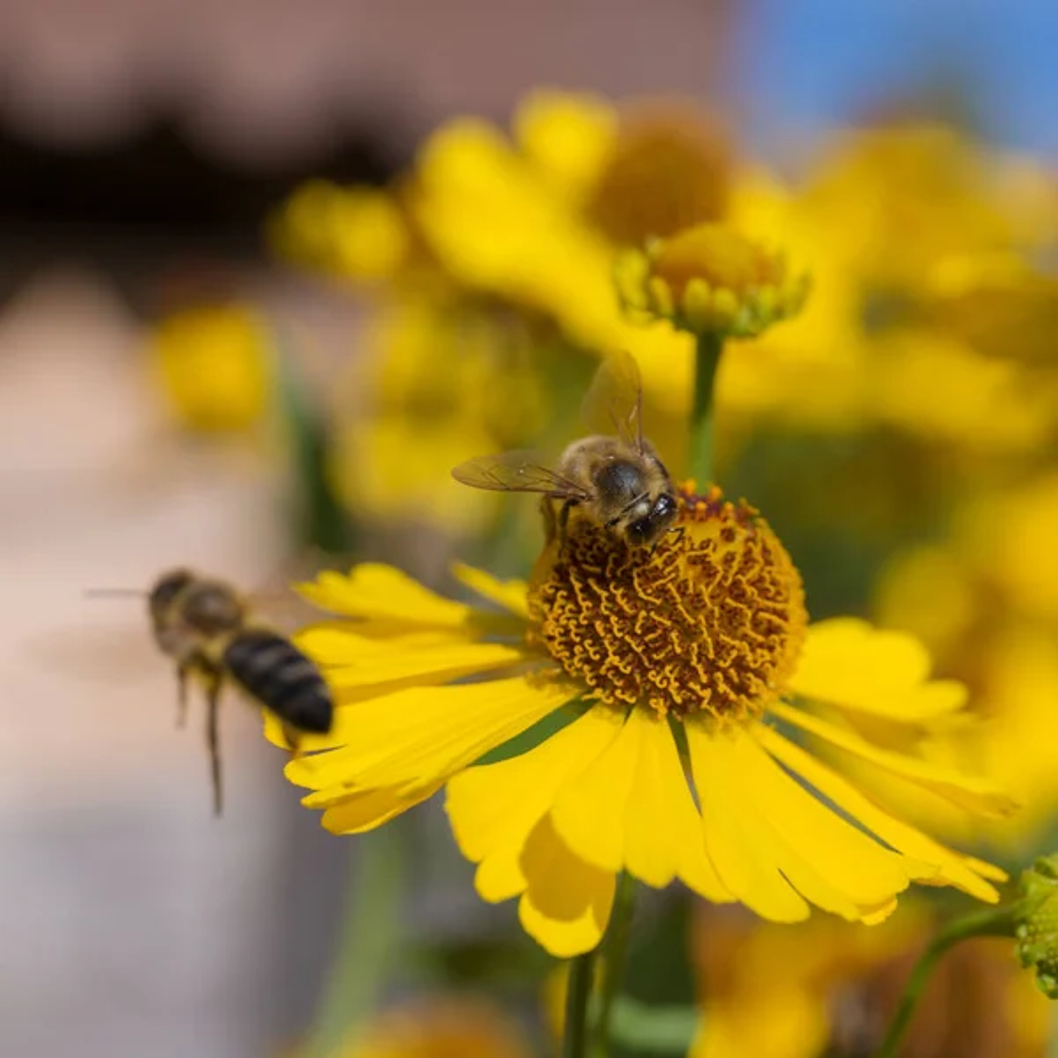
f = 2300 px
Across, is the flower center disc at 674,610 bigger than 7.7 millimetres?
Yes
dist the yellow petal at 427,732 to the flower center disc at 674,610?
19 millimetres
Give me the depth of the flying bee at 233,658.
160 millimetres
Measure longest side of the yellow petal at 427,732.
18 millimetres
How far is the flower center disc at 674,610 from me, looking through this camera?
150 millimetres
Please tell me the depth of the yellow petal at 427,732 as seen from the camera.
142 millimetres
